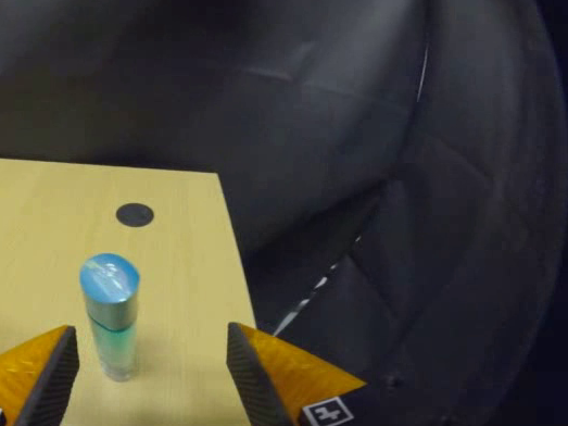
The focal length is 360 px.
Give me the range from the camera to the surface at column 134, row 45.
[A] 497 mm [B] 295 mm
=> [A]
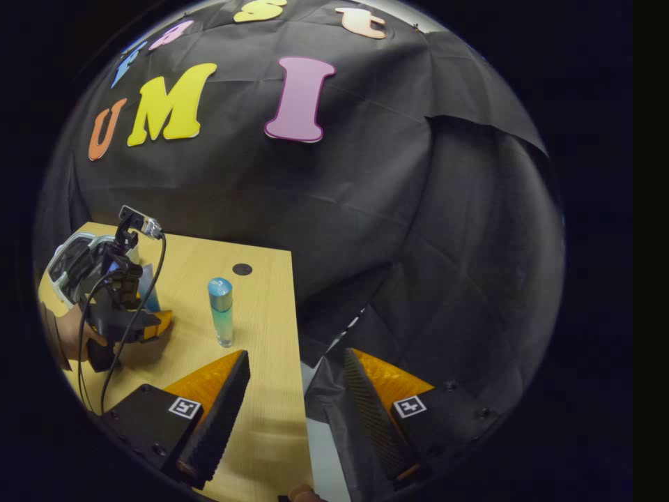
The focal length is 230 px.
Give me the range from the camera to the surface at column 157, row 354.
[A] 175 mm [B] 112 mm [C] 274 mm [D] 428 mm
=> [C]
